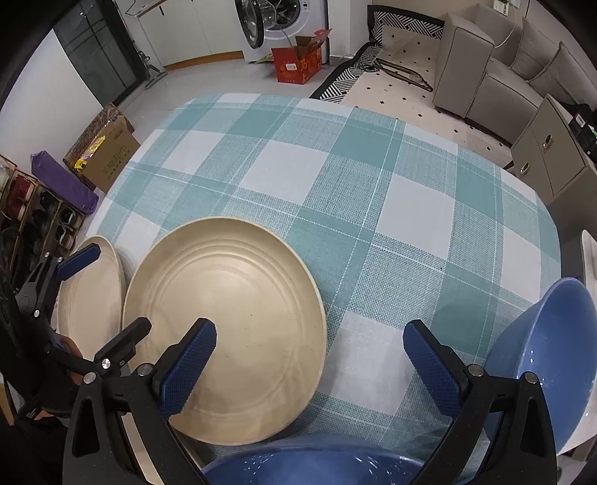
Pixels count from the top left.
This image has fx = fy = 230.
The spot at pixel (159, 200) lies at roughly 242 mm from the camera.
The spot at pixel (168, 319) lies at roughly 192 mm from the camera.
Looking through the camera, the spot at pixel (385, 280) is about 191 mm away.
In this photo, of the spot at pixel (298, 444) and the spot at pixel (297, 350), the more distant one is the spot at pixel (297, 350).
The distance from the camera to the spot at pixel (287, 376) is 164 mm.
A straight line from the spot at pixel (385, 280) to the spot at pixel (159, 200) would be 280 mm long.
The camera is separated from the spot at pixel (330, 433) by 153 mm.
